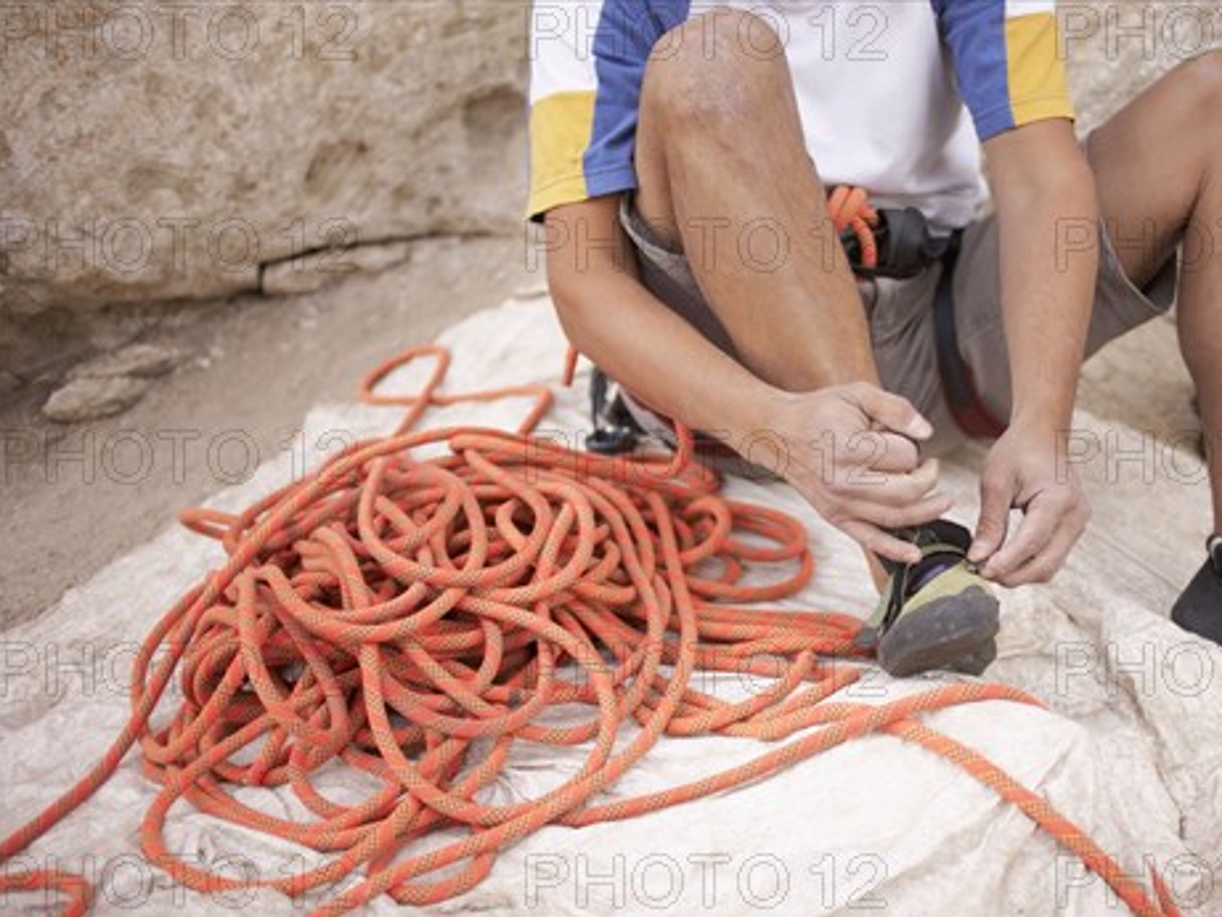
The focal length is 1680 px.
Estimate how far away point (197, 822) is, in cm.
105.8
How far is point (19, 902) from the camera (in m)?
0.994
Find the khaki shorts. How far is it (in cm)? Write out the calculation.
Position in the image: (918, 319)
Edges: (642, 282), (1162, 314)
Apparent span = √((1162 − 642)² + (314 − 282)²) = 521 px
Real span ≈ 40.6 cm
Distance = focal length × real span / apparent span = 1680 × 40.6 / 521 = 130.9 cm
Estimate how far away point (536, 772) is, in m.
1.094
